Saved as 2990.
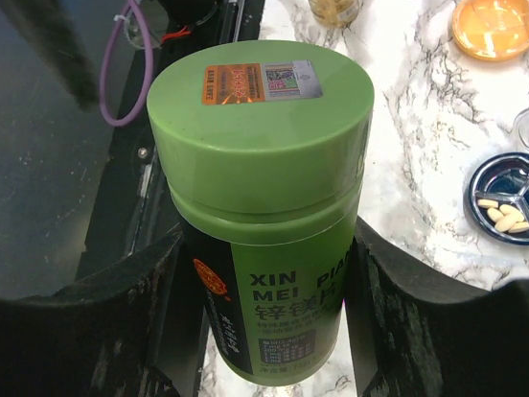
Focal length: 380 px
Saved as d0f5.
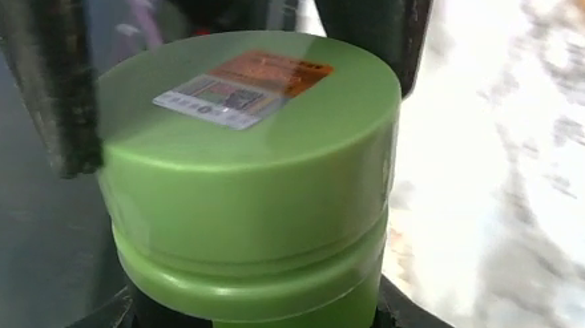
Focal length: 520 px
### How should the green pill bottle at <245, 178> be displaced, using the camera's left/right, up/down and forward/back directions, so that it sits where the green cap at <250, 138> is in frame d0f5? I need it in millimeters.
right: 0 millimeters, then up: 5 millimeters, then forward: 4 millimeters

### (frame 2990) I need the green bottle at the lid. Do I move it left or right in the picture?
right

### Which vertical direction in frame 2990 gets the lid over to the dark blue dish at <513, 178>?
down

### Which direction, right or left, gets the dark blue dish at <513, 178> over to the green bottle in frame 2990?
left

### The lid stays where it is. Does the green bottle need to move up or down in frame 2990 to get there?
up

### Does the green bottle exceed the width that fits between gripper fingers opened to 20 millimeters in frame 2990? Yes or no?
yes

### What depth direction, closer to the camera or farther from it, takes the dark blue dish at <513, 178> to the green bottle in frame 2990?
closer

